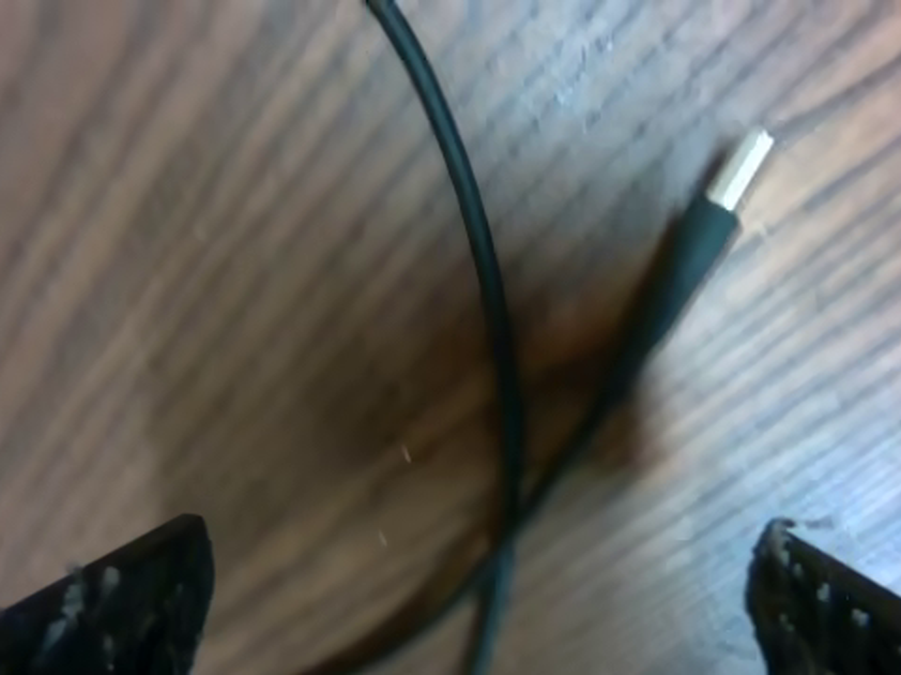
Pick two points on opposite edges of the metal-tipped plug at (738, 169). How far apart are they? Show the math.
Real size ≈ 1.4 cm
Endpoints: (719, 204), (761, 129)
Apparent size = √((761 − 719)² + (204 − 129)²) = 86 px
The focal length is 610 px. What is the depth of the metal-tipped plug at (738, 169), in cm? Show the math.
Distance = focal length × real size ÷ apparent size = 610 × 1.4 ÷ 86 = 9.9 cm
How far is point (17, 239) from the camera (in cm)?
12.1
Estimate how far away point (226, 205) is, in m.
0.12
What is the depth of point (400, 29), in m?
0.11
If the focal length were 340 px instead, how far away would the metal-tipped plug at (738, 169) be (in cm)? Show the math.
Distance = focal length × real size ÷ apparent size = 340 × 1.4 ÷ 86 = 5.5 cm
